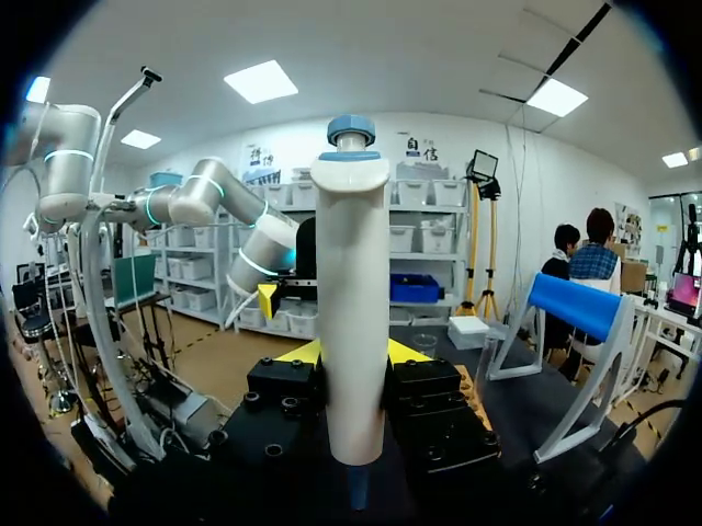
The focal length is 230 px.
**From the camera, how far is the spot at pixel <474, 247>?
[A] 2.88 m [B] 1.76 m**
[B] 1.76 m

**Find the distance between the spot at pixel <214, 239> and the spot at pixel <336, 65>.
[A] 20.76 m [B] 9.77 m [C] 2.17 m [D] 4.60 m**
[C] 2.17 m

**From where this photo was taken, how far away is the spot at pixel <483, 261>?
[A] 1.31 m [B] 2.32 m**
[B] 2.32 m

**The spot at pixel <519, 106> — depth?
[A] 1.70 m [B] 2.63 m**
[A] 1.70 m

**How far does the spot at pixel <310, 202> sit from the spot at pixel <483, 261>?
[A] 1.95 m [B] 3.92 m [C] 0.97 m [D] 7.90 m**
[A] 1.95 m

